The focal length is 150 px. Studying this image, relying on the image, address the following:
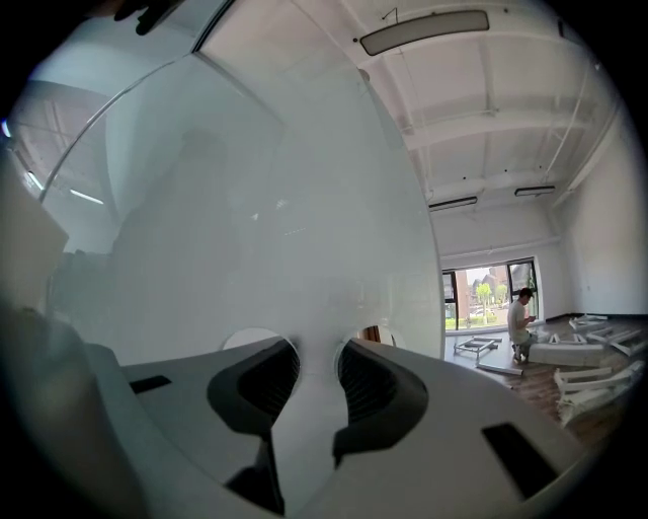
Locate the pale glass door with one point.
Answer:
(252, 223)

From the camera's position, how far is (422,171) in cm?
240.9

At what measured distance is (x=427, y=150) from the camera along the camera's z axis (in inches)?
78.75

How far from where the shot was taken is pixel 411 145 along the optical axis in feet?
6.14

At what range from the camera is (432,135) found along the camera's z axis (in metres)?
1.67

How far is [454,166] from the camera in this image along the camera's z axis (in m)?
2.12

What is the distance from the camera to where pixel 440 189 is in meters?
2.63

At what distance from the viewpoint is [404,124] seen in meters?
1.72

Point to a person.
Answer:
[522,325]

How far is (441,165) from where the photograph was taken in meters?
2.18
